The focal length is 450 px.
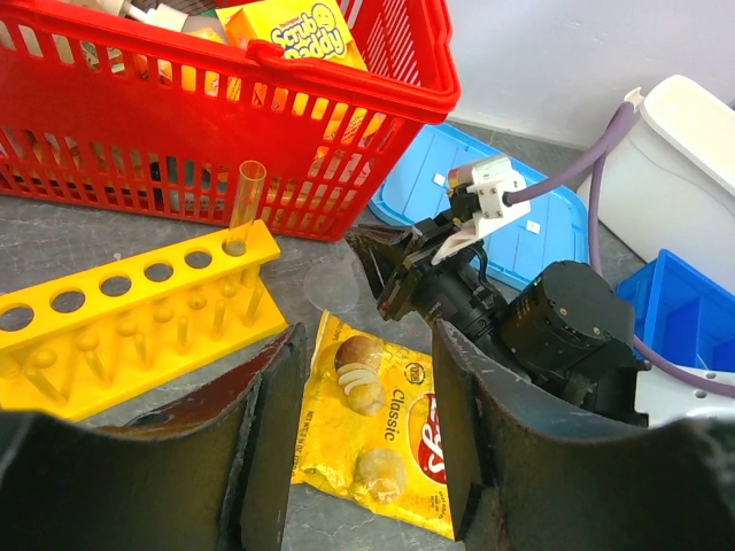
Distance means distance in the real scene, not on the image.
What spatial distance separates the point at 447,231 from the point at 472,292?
4.9 centimetres

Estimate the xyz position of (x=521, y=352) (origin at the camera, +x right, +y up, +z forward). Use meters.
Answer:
(0.096, -0.050, 0.293)

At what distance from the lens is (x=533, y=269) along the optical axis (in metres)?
0.619

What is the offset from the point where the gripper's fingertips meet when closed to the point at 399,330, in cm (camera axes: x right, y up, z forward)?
(3.0, -4.0, 35.6)

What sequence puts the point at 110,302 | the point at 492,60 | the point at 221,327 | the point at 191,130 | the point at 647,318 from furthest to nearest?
the point at 492,60, the point at 647,318, the point at 221,327, the point at 191,130, the point at 110,302

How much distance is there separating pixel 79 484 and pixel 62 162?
45.8 centimetres

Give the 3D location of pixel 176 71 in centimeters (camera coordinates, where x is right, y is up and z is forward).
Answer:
(-13.7, 14.2, 30.9)

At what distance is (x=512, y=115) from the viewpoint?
2.634 ft

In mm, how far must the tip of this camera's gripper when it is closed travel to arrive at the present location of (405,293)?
203

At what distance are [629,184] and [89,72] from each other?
2.260 feet

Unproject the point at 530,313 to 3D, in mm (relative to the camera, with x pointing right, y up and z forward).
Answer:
(96, -23, 277)

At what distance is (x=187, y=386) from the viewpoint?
0.402 meters

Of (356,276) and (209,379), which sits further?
(356,276)

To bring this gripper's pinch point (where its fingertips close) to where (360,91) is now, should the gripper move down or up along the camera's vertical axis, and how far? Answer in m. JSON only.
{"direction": "up", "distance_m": 0.152}

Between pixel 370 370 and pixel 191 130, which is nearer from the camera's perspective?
pixel 191 130

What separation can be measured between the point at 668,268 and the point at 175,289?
2.048ft

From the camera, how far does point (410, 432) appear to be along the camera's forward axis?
1.386ft

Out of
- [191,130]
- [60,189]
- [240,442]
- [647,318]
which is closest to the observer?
[240,442]

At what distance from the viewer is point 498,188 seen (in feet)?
0.912

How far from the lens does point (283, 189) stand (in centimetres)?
43.4

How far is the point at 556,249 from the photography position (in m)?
0.656

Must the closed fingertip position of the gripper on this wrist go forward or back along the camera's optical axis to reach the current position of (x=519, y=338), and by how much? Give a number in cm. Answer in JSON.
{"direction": "forward", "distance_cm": 14.0}

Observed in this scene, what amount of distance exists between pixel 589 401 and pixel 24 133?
47.9 centimetres

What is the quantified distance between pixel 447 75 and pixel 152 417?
0.355 metres

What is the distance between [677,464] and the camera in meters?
0.036

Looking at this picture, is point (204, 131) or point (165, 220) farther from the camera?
point (165, 220)

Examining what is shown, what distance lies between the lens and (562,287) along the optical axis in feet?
0.890
